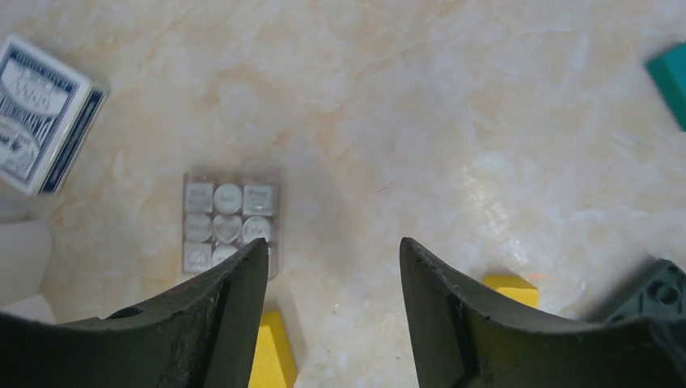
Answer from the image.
**Question:** Measure how much further back the spot at pixel [578, 30] is relative to the spot at pixel [239, 324].
**Answer:** 4.5 inches

**Question:** What's the camera depth reading for the spot at pixel [506, 141]?
**Answer:** 8.9 inches

**Question:** How much distance separates the camera from the spot at pixel [548, 111]?
**Answer:** 8.8 inches

**Question:** distance from the spot at pixel [558, 191] to the spot at pixel [239, 324]?
**Answer:** 8.4 inches

**Question:** How far into the scene is the spot at pixel [558, 191], counting from the camera?
**Answer:** 8.9 inches

**Question:** please estimate depth for the spot at pixel [359, 158]
**Answer:** 9.3 inches

